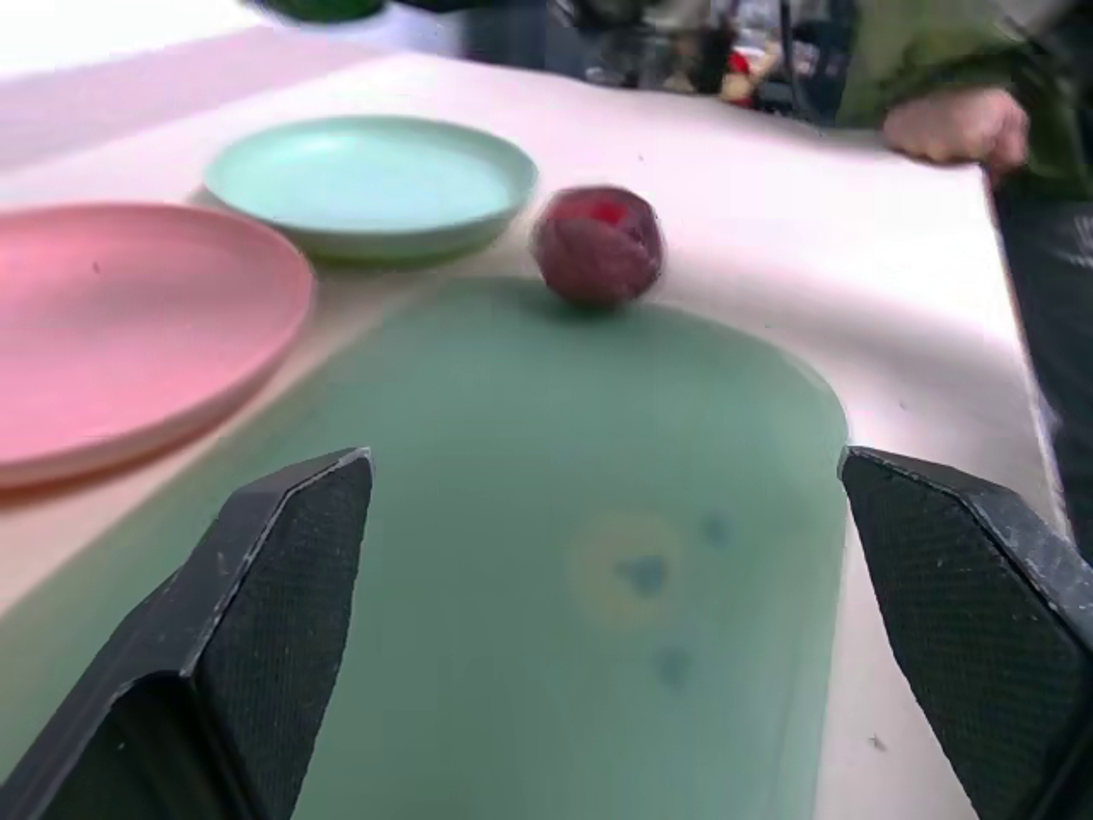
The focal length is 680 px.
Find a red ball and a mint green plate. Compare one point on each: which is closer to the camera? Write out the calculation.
Red ball: at (598, 246), depth: about 29.4 cm
Mint green plate: at (354, 187), depth: about 42.6 cm
Depths: 29.4 < 42.6
Closer: red ball
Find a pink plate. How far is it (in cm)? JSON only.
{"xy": [149, 315], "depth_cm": 30.1}
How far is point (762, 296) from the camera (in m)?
0.355
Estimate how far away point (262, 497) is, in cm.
7.4
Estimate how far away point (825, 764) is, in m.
0.167
